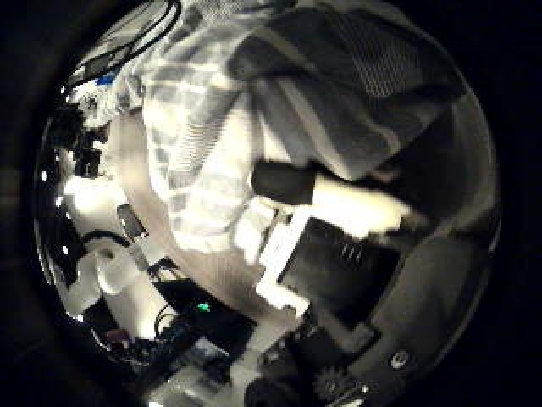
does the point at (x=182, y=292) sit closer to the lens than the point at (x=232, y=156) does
No.
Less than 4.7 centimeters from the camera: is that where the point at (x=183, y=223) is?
No.
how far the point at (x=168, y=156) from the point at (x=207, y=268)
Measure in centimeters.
13.3
